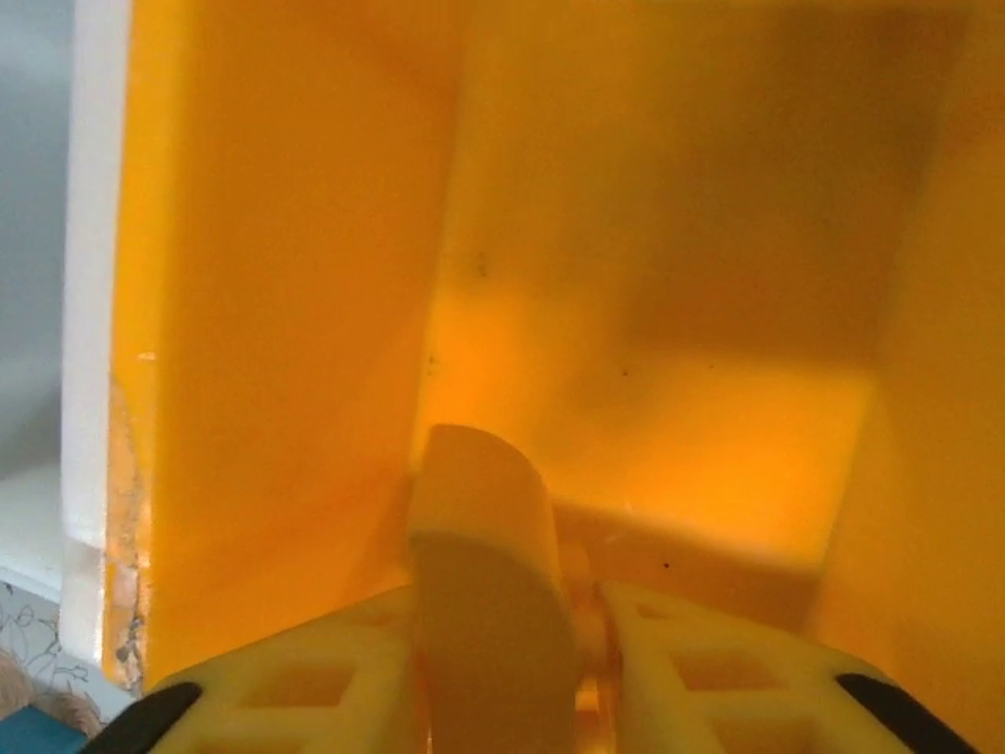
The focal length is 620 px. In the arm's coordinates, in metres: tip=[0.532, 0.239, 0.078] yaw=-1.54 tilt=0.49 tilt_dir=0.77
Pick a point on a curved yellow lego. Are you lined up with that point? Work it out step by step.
Curved yellow lego: pixel (484, 550)
Going straight down, the gripper lands at: (514, 610)
Error right in the image ≈ 0.005 m, ignoring height (the point only appears left of the landing spot because of the viewpoint)
Error up in the image ≈ 0.018 m
Image right, in the arm's axes = (cos(yaw), sin(yaw)) = (cos(-1.54), sin(-1.54)) = (0.031, -1.000)
Image up, in the arm's axes = (-sin(yaw), cos(yaw)) = (1.000, 0.031)
Move = error right × image right + error up × image up = 0.005 × (0.031, -1.000) + 0.018 × (1.000, 0.031) = (0.018, -0.004) m
Goal = tip + move = (0.532, 0.239) + (0.018, -0.004) = (0.550, 0.235) m
Length of the move = √(0.018² + (-0.004)²) = 0.018 m
Lined up (within 0.02 m)? 0.018 < 0.02, so yes
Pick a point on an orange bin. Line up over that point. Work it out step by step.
Orange bin: pixel (316, 236)
Going straight down, the gripper lands at: (514, 610)
Error right in the image ≈ -0.036 m
Error up in the image ≈ 0.059 m
Image right, in the arm's axes = (cos(yaw), sin(yaw)) = (cos(-1.54), sin(-1.54)) = (0.031, -1.000)
Image up, in the arm's axes = (-sin(yaw), cos(yaw)) = (1.000, 0.031)
Move = error right × image right + error up × image up = -0.036 × (0.031, -1.000) + 0.059 × (1.000, 0.031) = (0.058, 0.038) m
Goal = tip + move = (0.532, 0.239) + (0.058, 0.038) = (0.590, 0.277) m
Length of the move = √(0.058² + 0.038²) = 0.069 m
Lined up before the move (within 0.02 m)? 0.069 ≥ 0.02, so no
